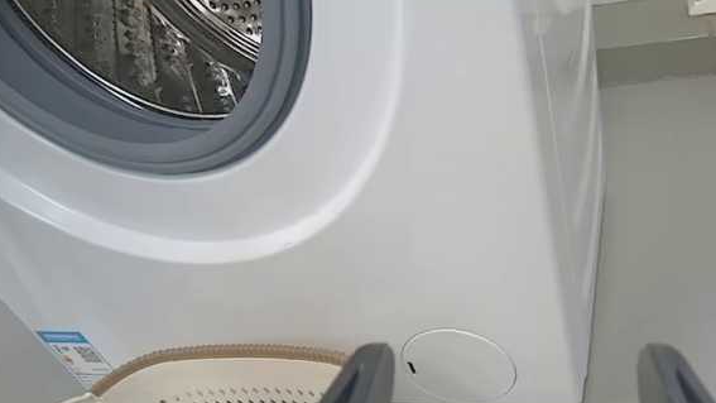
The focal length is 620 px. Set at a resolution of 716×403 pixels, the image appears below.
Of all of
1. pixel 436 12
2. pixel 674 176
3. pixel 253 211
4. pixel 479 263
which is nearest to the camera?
pixel 436 12

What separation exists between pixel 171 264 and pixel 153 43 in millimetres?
190

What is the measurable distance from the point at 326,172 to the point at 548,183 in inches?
6.37

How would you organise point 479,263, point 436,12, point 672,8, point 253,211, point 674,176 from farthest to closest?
point 672,8 > point 674,176 > point 253,211 > point 479,263 > point 436,12

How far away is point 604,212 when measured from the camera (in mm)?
751

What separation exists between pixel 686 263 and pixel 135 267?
54.6 centimetres

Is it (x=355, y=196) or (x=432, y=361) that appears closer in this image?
(x=355, y=196)

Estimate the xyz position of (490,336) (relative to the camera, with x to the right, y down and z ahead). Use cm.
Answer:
(10.6, 11.0, 48.8)

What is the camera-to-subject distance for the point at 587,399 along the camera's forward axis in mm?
533

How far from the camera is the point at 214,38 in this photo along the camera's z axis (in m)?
0.62

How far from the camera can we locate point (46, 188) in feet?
1.90

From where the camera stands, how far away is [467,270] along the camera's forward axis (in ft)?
1.49

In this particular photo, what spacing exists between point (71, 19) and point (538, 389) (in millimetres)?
488

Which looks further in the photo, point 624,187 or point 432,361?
point 624,187

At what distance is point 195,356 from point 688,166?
2.095 ft

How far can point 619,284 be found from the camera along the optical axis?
0.64m

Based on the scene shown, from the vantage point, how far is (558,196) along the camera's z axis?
1.380 ft

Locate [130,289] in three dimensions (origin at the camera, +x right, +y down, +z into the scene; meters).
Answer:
(-0.198, 0.082, 0.607)

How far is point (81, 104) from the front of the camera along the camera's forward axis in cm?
54.4

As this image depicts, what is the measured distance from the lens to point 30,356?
0.92 metres

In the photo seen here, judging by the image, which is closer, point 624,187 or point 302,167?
point 302,167

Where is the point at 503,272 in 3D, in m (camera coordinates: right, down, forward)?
(0.105, 0.052, 0.443)

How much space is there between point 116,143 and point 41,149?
0.07 m
